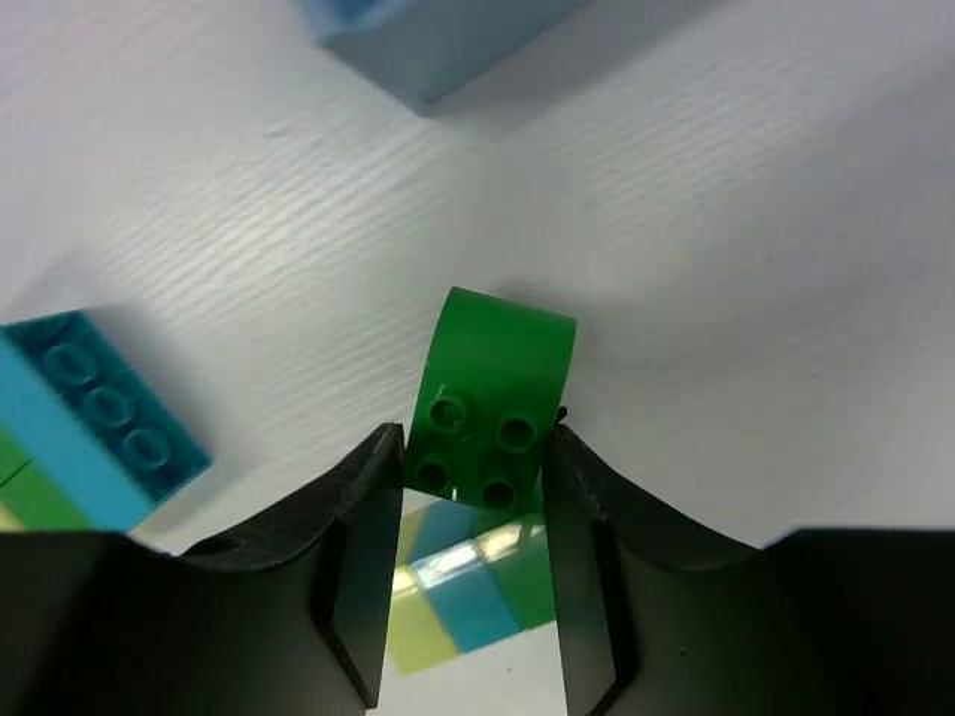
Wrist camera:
Q: Suppose the camera were aimed squarely at the green lego seen at column 499, row 357. Which way, left or right, should it pan to center the cyan lego seen at column 78, row 409?
A: left
Q: If the cyan lego seen at column 78, row 409 and the green lego seen at column 499, row 357 traded places in a tray, with the green lego seen at column 499, row 357 moving to where the cyan lego seen at column 78, row 409 is, which way in the image would the green lego seen at column 499, row 357 move, left or right?
A: left
Q: Should a stitched panorama frame go on the right or left edge to reveal more space on the green brick seen at column 32, row 495's side of the gripper?
A: left
